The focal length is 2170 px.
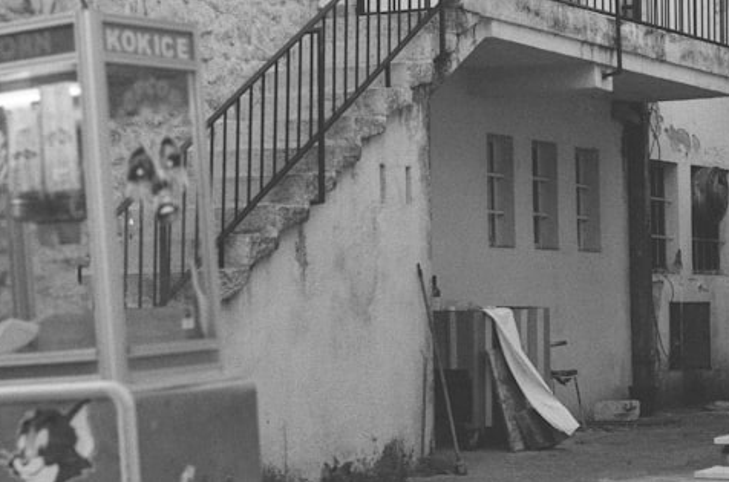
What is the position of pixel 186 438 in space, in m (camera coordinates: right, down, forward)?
(-0.52, 0.57, 6.25)

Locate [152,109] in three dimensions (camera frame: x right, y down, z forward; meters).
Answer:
(-0.62, -0.39, 6.39)

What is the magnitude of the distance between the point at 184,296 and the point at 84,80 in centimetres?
83

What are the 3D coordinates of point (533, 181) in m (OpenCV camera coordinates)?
(1.63, -0.57, 20.90)

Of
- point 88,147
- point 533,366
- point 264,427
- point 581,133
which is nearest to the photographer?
point 88,147

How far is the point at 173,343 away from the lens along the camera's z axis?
6.42 metres

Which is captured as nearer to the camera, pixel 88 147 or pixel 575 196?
pixel 88 147

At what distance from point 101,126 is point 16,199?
1.67ft

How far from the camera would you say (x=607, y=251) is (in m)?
22.2

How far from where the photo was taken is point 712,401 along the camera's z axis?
942 inches

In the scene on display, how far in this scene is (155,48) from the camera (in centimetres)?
634

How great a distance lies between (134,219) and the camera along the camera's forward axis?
651 centimetres

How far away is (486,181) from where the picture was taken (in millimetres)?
19830

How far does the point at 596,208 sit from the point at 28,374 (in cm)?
1619

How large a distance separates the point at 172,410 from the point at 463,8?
10255 mm

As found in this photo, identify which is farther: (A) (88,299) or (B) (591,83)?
(B) (591,83)

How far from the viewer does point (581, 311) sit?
21502mm

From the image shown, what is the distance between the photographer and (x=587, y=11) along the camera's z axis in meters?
18.1

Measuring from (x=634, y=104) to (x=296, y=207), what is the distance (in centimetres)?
882

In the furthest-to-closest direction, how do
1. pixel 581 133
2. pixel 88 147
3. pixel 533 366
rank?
1. pixel 581 133
2. pixel 533 366
3. pixel 88 147

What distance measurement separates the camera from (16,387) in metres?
6.24

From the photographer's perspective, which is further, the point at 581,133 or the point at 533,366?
the point at 581,133

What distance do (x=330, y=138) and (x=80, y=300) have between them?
865 centimetres
